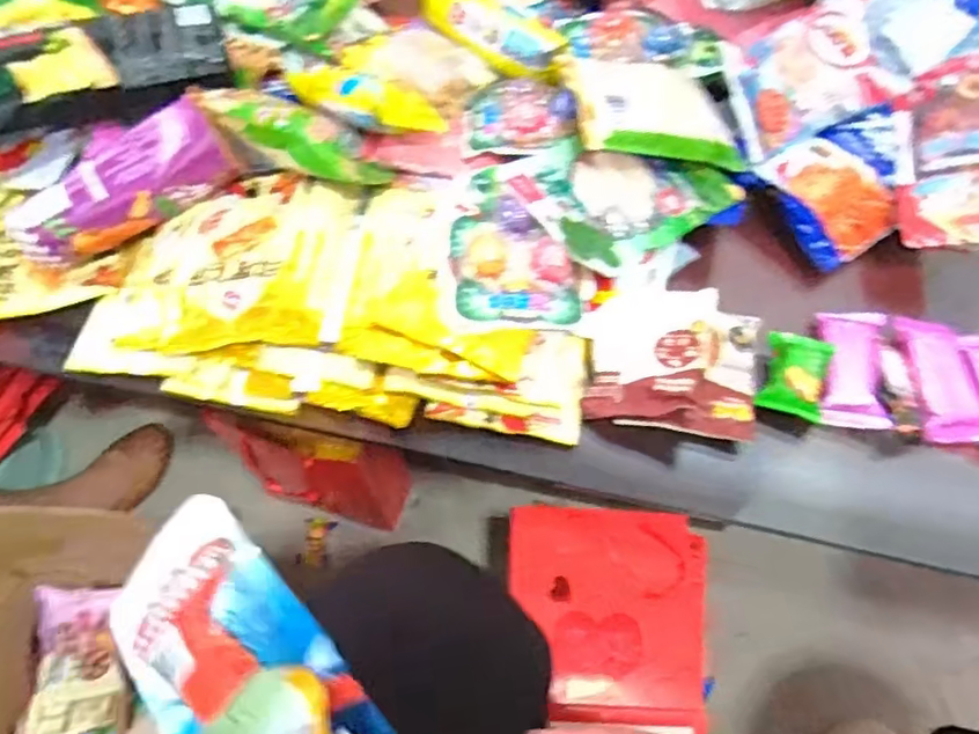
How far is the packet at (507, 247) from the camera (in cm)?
50.8
